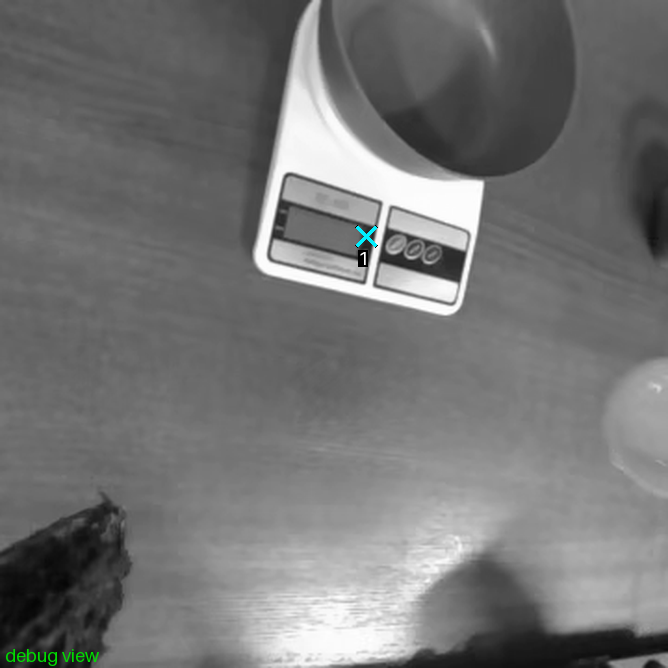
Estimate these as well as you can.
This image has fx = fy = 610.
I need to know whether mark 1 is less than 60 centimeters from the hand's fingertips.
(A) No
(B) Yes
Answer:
B
